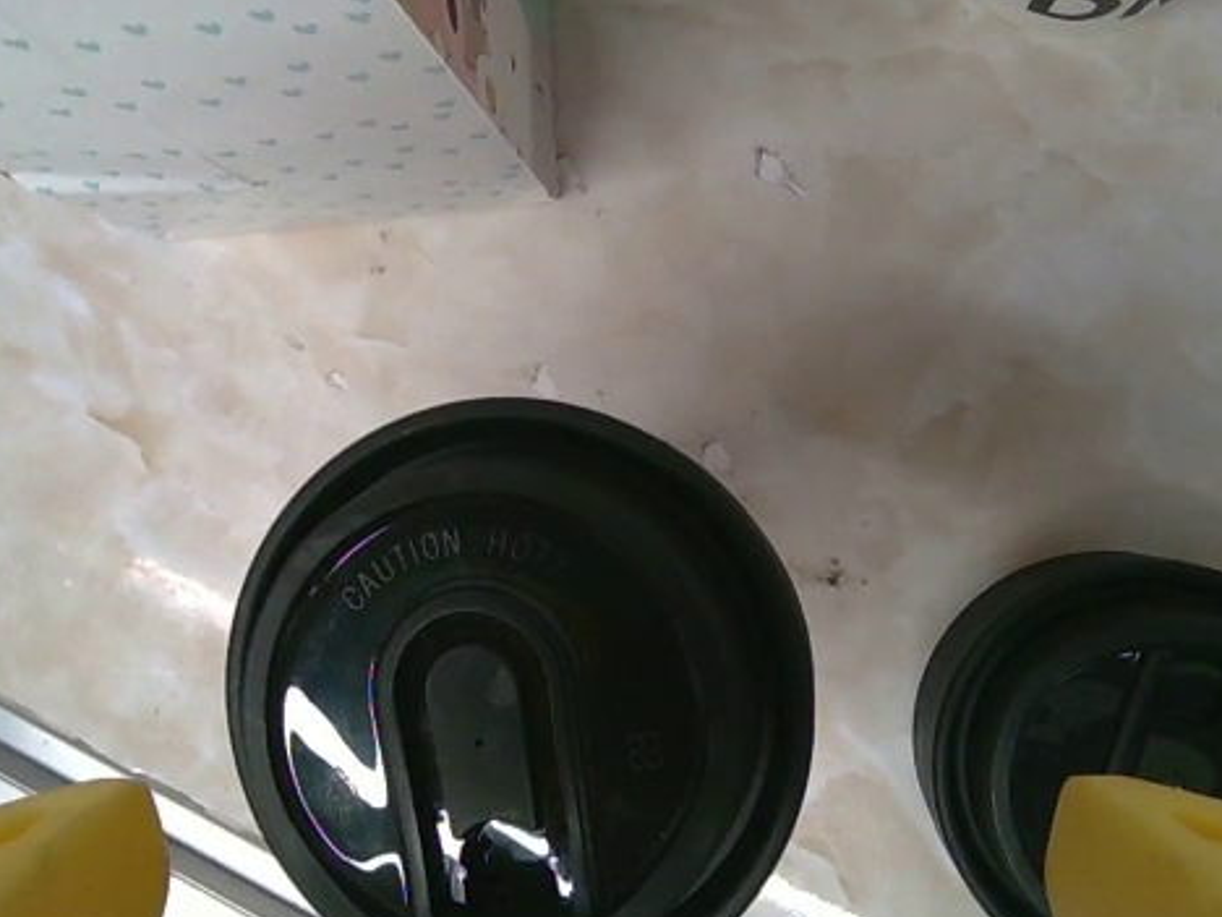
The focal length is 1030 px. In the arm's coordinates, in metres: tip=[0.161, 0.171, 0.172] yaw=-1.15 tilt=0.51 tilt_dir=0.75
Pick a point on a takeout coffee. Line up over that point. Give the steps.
Takeout coffee: at (523, 693)
Where the gripper would land: (660, 723)
Offset right in the picture ≈ -0.017 m
Offset up in the picture ≈ 0.003 m
Picture right, in the arm's axes = (cos(yaw), sin(yaw)) = (cos(-1.15), sin(-1.15)) = (0.408, -0.913)
Picture up, in the arm's axes = (-sin(yaw), cos(yaw)) = (0.913, 0.408)
Move = offset right × picture right + offset up × picture up = -0.017 × (0.408, -0.913) + 0.003 × (0.913, 0.408) = (-0.004, 0.017) m
Goal = tip + move = (0.161, 0.171) + (-0.004, 0.017) = (0.157, 0.188) m
Length of the move = √((-0.004)² + 0.017²) = 0.017 m
Already lined up (within 0.02 m)? 0.017 < 0.02, so yes
